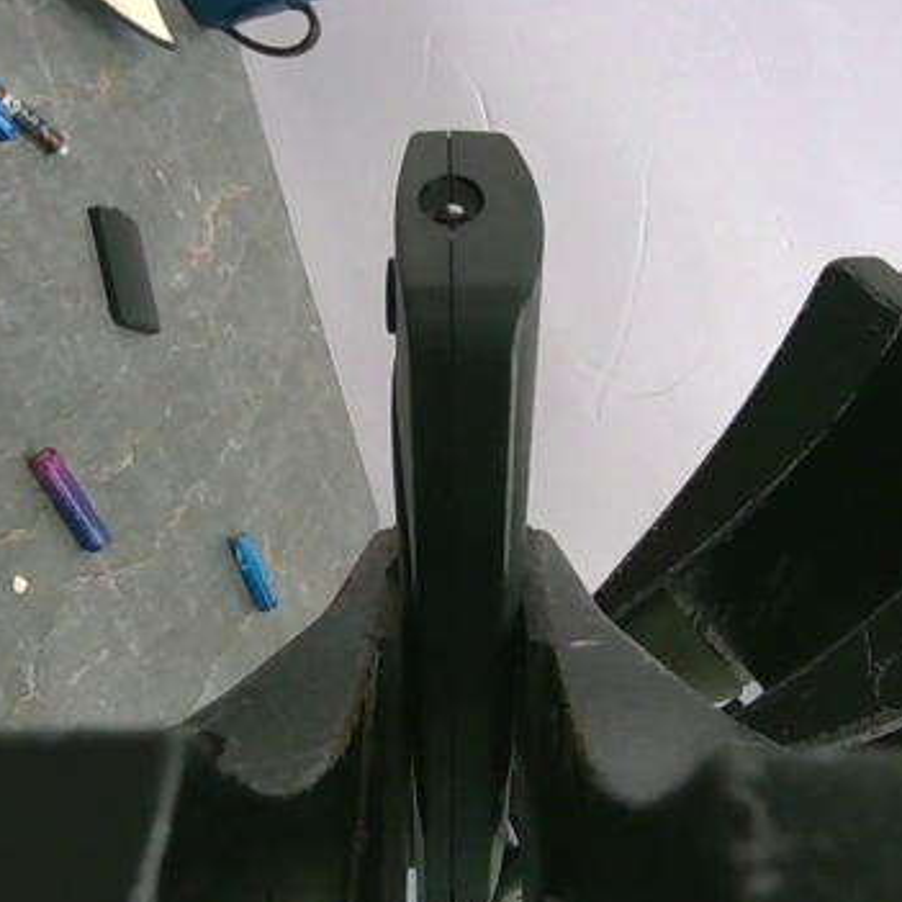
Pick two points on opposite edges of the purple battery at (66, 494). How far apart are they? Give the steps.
True size ≈ 4.3 cm
Opposite edges: (38, 452), (101, 546)
Apparent size = √((101 − 38)² + (546 − 452)²) = 113 px
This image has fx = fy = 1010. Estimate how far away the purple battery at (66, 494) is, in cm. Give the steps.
Distance = focal length × true size / apparent size = 1010 × 4.3 / 113 = 38.4 cm
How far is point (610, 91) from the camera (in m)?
0.790
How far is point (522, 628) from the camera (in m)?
0.108
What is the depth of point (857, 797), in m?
0.032
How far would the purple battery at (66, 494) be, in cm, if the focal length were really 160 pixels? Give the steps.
Distance = focal length × true size / apparent size = 160 × 4.3 / 113 = 6.1 cm
